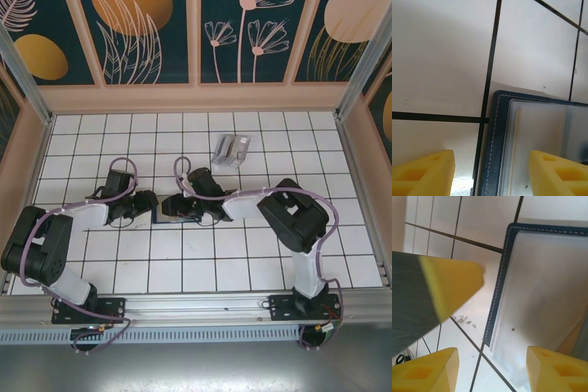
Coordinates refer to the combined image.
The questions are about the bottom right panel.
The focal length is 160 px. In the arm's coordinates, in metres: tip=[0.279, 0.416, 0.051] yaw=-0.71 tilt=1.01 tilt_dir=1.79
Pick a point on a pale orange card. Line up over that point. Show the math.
Pale orange card: pixel (570, 341)
Where the gripper would land: (522, 347)
Offset right in the picture ≈ 0.033 m
Offset up in the picture ≈ 0.010 m
Picture right, in the arm's axes = (cos(yaw), sin(yaw)) = (cos(-0.71), sin(-0.71)) = (0.758, -0.652)
Picture up, in the arm's axes = (-sin(yaw), cos(yaw)) = (0.652, 0.758)
Move = offset right × picture right + offset up × picture up = 0.033 × (0.758, -0.652) + 0.010 × (0.652, 0.758) = (0.032, -0.014) m
Goal = tip + move = (0.279, 0.416) + (0.032, -0.014) = (0.311, 0.402) m
Distance to move = √(0.032² + (-0.014)²) = 0.035 m
Lined up already (within 0.02 m)? 0.035 ≥ 0.02, so no
